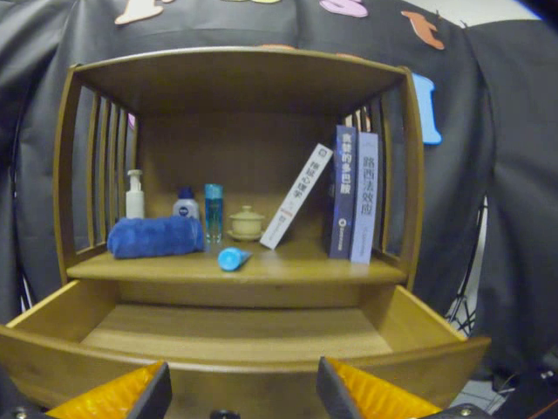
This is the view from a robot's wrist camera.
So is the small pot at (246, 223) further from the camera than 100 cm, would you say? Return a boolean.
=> False
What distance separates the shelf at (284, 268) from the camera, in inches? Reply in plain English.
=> Along the camera's viewing axis, the shelf at (284, 268) is 16.6 in out.
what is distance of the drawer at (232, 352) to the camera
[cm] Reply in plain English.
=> The drawer at (232, 352) has a depth from the camera of 34.6 cm.
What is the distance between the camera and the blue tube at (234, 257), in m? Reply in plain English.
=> Looking through the camera, the blue tube at (234, 257) is about 0.385 m away.
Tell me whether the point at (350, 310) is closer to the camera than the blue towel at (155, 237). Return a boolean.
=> False
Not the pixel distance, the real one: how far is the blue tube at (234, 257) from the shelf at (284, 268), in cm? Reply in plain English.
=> A string stretched from the blue tube at (234, 257) to the shelf at (284, 268) would measure 8.4 cm.
